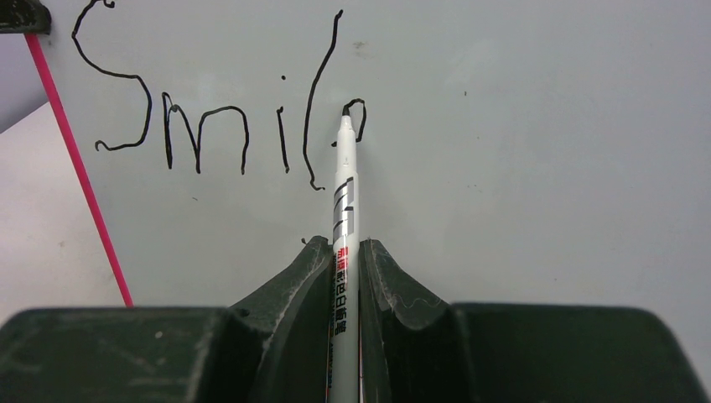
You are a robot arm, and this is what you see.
Of the slim white marker at (344, 185) and the point at (485, 124), the one with the larger depth is the point at (485, 124).
The image puts the point at (256, 63) at a depth of 15.9cm.
Of the two, the point at (70, 280) and the point at (44, 37), the one nearest the camera is the point at (44, 37).
The 3D distance between the point at (256, 63) and the slim white marker at (344, 185) comes to 7.0cm.
Relative to the point at (167, 20), the point at (549, 255) is further back by 3.5cm.
Along the camera's viewing axis, the point at (417, 90) is 15.7cm out.
